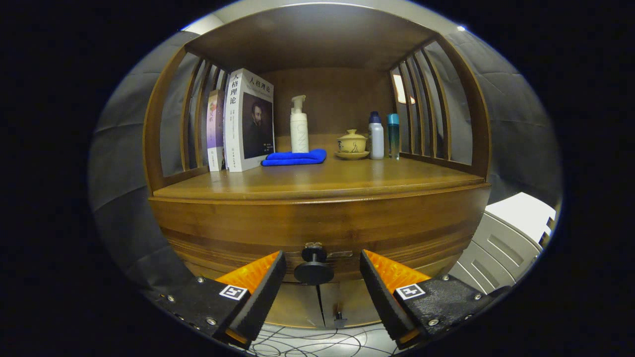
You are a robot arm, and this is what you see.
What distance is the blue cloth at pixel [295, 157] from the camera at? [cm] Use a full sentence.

The blue cloth at pixel [295, 157] appears at a camera distance of 35.2 cm.

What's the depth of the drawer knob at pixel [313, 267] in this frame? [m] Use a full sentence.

The drawer knob at pixel [313, 267] has a depth from the camera of 0.121 m.

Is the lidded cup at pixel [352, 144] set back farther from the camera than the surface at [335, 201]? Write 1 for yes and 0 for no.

1

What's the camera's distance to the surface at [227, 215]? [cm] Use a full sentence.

From the viewpoint of this photo, the surface at [227, 215] is 14.9 cm away.

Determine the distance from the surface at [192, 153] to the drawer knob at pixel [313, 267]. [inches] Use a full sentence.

In the real scene, the surface at [192, 153] and the drawer knob at pixel [313, 267] are separated by 13.7 in, point to point.

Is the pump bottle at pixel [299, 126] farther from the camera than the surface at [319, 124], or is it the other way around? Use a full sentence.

For the pump bottle at pixel [299, 126] versus the surface at [319, 124], the deeper object is the surface at [319, 124].

